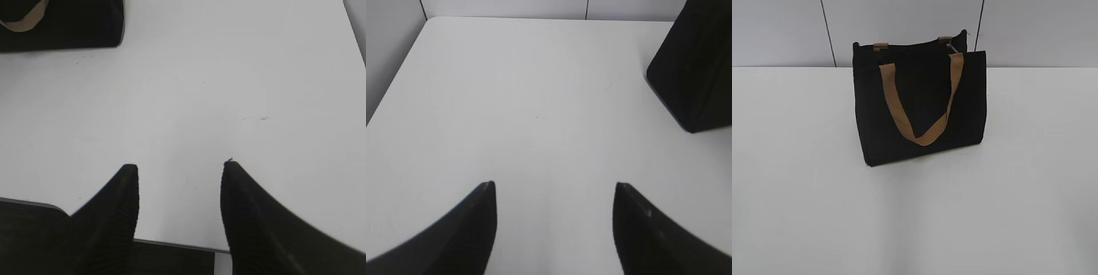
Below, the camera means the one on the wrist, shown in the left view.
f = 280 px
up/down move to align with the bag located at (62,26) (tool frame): up by 0.04 meters
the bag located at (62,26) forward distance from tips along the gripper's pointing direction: 0.36 meters
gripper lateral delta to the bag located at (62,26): left by 0.17 meters
